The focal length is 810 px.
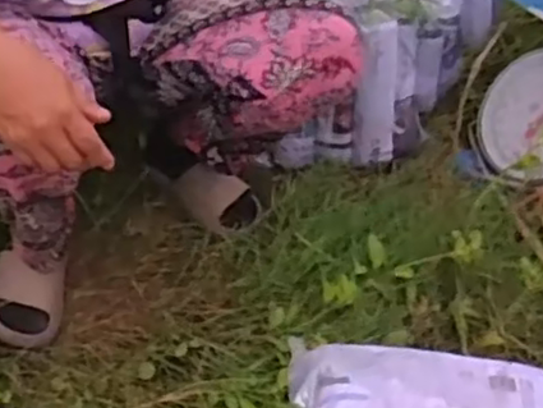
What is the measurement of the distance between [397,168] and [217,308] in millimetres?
410

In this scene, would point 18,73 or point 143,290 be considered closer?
point 18,73

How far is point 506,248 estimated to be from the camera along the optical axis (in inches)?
45.00

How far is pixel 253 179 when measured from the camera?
126.1 cm

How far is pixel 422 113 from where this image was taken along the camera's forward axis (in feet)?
4.660

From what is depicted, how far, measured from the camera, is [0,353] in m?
0.990

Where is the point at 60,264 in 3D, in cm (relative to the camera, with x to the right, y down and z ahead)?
(-29.1, 8.3, 109.5)

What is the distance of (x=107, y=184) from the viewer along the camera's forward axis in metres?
1.226

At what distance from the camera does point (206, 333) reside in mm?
1007

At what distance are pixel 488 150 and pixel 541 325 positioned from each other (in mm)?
368

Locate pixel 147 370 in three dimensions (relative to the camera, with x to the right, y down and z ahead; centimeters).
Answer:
(-14.9, 19.9, 95.5)

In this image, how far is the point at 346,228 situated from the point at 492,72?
47.5 centimetres

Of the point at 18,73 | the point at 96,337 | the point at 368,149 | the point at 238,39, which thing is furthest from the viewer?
the point at 368,149

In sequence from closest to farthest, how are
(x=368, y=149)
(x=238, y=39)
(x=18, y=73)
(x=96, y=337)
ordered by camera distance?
(x=18, y=73), (x=238, y=39), (x=96, y=337), (x=368, y=149)

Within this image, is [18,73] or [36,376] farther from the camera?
[36,376]

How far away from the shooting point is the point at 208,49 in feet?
3.130

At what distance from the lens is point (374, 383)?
0.912m

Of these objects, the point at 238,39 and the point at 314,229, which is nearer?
the point at 238,39

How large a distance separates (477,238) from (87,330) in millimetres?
509

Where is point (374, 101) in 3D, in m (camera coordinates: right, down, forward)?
(0.151, -0.151, 1.239)

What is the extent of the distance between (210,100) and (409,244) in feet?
1.041

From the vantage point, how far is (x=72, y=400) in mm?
928

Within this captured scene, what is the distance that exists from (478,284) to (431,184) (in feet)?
0.713
